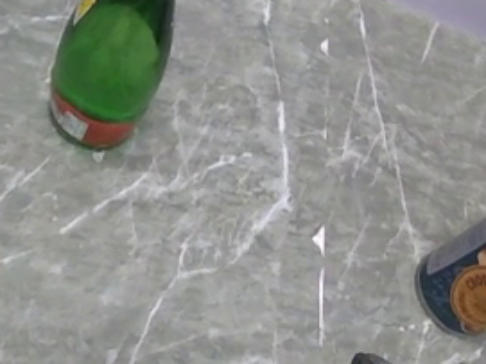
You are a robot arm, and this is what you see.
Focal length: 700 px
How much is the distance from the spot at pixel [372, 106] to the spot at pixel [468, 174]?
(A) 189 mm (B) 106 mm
B
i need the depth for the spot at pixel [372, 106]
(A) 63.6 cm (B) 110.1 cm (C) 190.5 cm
A
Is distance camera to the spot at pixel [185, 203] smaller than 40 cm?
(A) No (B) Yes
A
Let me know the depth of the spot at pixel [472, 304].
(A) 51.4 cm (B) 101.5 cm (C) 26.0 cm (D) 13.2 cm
A
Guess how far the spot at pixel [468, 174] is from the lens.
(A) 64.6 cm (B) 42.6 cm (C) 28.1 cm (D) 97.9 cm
A
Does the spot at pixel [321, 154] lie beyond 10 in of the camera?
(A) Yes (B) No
A
